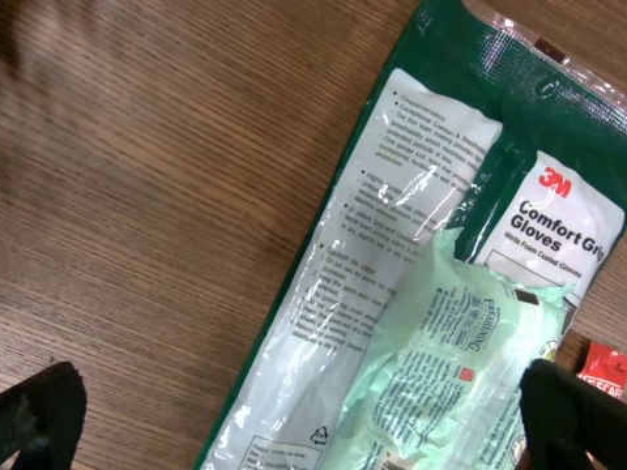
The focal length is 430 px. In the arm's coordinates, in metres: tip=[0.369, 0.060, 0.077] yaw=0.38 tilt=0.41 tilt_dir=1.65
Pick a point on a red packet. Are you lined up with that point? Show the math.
Red packet: at (608, 367)
Spot straight below the gripper: (278, 302)
Error right in the picture ≈ 0.157 m
Error up in the picture ≈ -0.035 m
Picture right, in the arm's axes = (cos(yaw), sin(yaw)) = (cos(0.38), sin(0.38)) = (0.929, 0.371)
Picture up, in the arm's axes = (-sin(yaw), cos(yaw)) = (-0.371, 0.929)
Move = error right × picture right + error up × picture up = 0.157 × (0.929, 0.371) + (-0.035) × (-0.371, 0.929) = (0.159, 0.026) m
New position = tip + move = (0.369, 0.060) + (0.159, 0.026) = (0.528, 0.086) m
Length of the move = √(0.159² + 0.026²) = 0.161 m
Lined up (within 0.02 m)? 0.161 ≥ 0.02, so no
